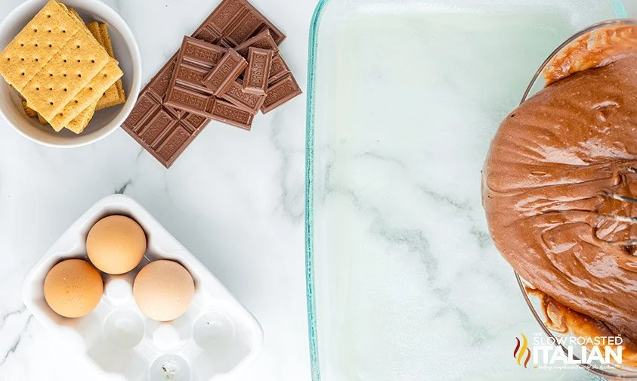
Query: Quick check: how far is the broken chocolate piece at (225, 72) from the brown egg at (163, 290)?
Result: approx. 164 mm
Query: Tell me if the broken chocolate piece at (225, 72) is nearer to the camera than 2000 mm. True or false?
Result: true
Query: What's the distance to the chocolate bar at (162, 121) from the camera position?
Result: approx. 710 mm
Query: Compute the norm of the vector from the chocolate bar at (162, 121) to the point at (611, 276).
Result: approx. 333 mm
Query: Would you say the point at (611, 276) sits under 1000 mm away from the camera? True or false?
Result: true
